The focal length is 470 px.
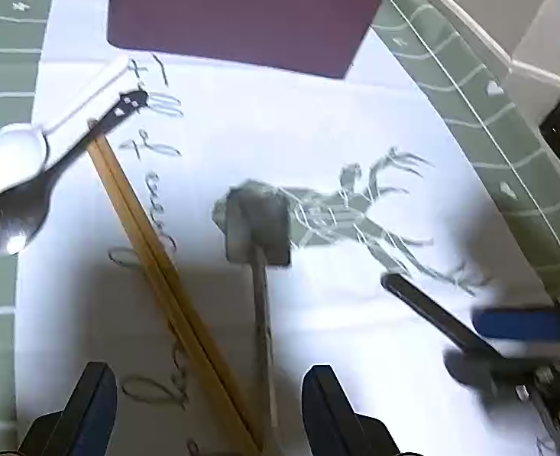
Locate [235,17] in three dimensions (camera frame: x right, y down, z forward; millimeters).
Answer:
(-25, -139, 288)

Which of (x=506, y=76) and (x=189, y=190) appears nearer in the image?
(x=189, y=190)

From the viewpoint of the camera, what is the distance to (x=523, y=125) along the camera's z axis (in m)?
0.36

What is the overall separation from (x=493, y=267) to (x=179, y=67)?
0.24 metres

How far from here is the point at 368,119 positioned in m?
0.33

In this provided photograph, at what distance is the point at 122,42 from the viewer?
0.29 meters

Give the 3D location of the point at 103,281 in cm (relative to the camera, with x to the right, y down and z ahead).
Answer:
(-7.3, 2.2, 18.5)

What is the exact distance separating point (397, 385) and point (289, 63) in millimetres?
231

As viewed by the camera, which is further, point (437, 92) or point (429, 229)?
point (437, 92)

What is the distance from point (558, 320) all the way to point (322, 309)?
0.396 feet

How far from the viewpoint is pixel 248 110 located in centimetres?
28.8

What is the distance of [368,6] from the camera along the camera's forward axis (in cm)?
29.6

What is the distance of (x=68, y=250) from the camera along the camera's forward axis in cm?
18.8

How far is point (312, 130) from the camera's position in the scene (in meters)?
0.29

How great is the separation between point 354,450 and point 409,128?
0.29 m

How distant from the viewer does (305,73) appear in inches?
13.18

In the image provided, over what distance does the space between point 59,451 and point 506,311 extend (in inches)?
8.51

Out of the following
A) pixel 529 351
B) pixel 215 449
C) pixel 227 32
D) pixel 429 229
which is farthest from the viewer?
pixel 227 32

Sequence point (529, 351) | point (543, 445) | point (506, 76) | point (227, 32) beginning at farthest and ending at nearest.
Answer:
1. point (506, 76)
2. point (227, 32)
3. point (529, 351)
4. point (543, 445)

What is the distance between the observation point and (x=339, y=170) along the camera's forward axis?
0.28 meters

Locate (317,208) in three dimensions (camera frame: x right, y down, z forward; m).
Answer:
(0.020, -0.010, 0.252)

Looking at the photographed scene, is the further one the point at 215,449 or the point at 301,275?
the point at 301,275

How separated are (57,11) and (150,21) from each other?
94 mm
